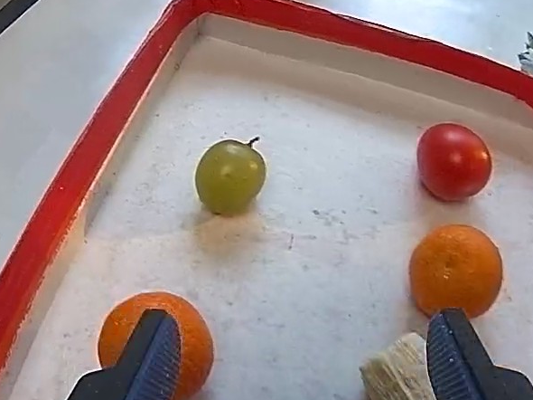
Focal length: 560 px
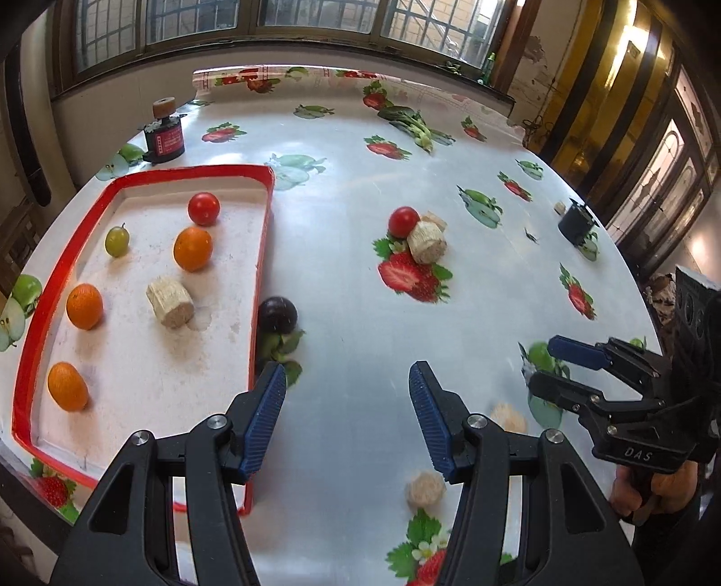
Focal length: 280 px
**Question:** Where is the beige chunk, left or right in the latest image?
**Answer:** Left.

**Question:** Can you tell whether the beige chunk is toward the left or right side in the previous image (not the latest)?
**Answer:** Right.

